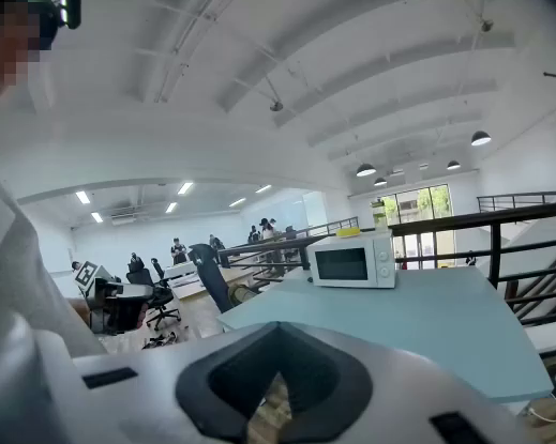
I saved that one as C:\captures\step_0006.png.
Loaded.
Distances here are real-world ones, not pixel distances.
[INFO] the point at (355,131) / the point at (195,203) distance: 583 centimetres.
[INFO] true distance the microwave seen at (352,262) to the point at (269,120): 392 centimetres.
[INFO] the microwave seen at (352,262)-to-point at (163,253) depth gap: 424 centimetres.
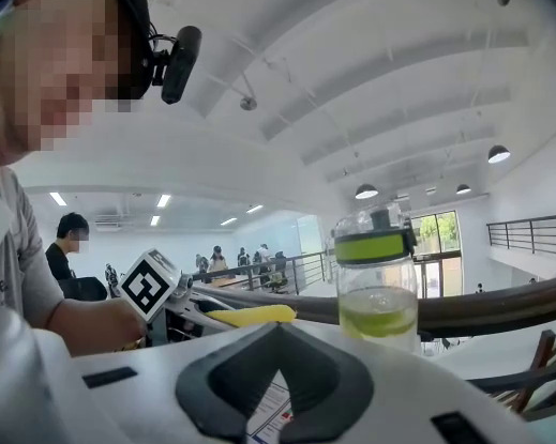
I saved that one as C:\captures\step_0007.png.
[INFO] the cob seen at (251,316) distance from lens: 23 centimetres.
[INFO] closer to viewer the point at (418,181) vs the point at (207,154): The point at (207,154).
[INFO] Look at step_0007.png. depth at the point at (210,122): 245 centimetres.
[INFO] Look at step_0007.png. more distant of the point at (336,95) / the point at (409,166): The point at (409,166).
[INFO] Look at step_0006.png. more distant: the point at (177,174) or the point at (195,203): The point at (195,203).
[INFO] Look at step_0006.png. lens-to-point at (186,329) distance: 189 centimetres.
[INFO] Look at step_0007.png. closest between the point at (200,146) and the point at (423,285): The point at (200,146).
